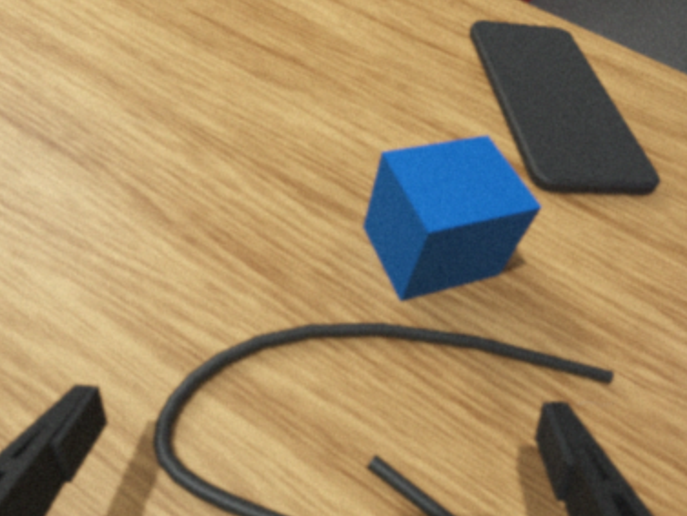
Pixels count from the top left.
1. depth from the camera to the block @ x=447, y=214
~17.9 centimeters
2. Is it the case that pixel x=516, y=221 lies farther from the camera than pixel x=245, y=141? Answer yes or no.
no
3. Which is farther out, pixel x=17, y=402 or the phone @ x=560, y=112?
the phone @ x=560, y=112
